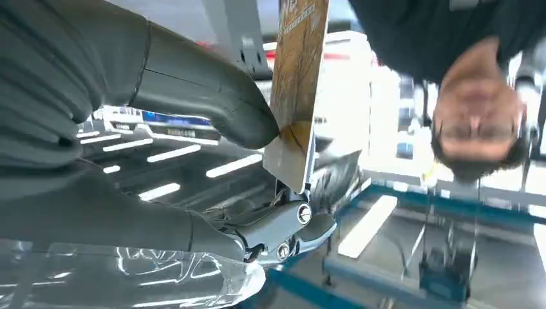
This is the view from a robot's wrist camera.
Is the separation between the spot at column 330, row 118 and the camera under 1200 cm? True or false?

true

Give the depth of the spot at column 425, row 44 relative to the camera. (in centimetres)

The depth is 70 cm.

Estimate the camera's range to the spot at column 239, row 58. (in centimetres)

Roughly 118 cm from the viewpoint.

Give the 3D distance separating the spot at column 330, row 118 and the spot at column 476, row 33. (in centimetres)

Around 520 cm, point to point.

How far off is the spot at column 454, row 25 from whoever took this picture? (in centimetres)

Its depth is about 67 cm.

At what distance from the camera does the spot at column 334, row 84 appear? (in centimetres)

The spot at column 334, row 84 sits about 558 cm away.

